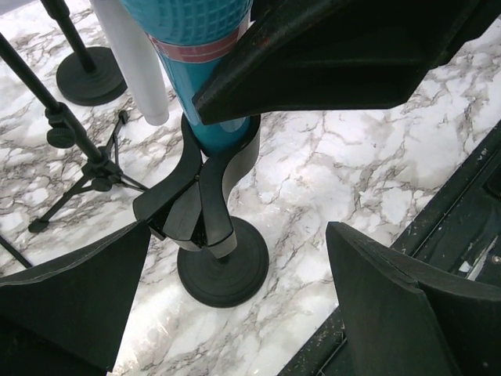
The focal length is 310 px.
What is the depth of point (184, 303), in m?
0.352
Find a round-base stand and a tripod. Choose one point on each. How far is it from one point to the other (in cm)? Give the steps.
Round-base stand: pixel (225, 282), depth ≈ 35.1 cm
Tripod: pixel (102, 171), depth ≈ 34.8 cm
Difference across the image ≈ 18.9 cm
Depth difference = 35.1 − 34.8 = 0.3 cm
Straight-line distance = √(difference across the image² + depth difference²) = √(18.9² + 0.3²) = 18.9 cm
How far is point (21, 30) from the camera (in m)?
0.513
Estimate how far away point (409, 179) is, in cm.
43.2
